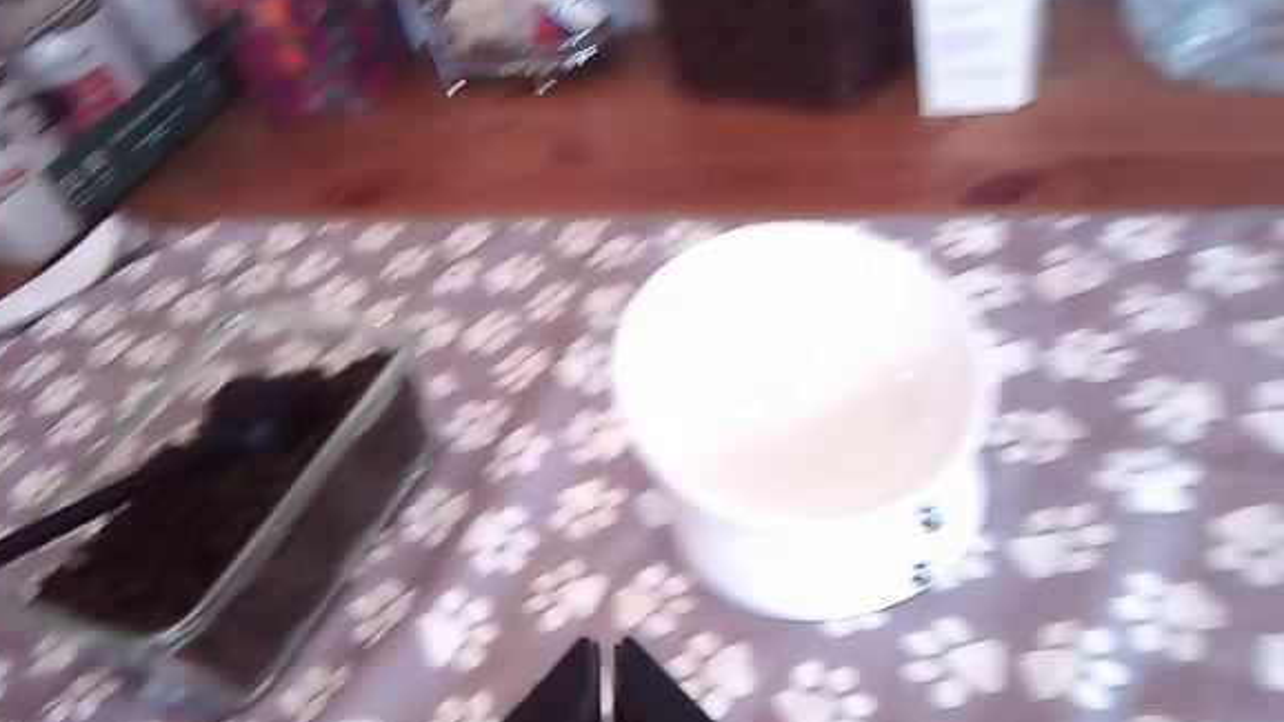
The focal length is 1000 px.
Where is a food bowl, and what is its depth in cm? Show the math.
Position in the image: (798, 398)
Opposite edges: (735, 229), (900, 601)
Span in the image = √((900 − 735)² + (601 − 229)²) = 407 px
Physical span ≈ 15.2 cm
Distance from the camera = focal length × physical span / span in the image = 1000 × 15.2 / 407 = 37.3 cm
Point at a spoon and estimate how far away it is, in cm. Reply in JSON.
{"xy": [112, 503], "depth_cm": 42.4}
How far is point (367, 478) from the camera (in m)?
0.435
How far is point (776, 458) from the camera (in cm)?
37.3
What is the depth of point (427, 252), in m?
0.614
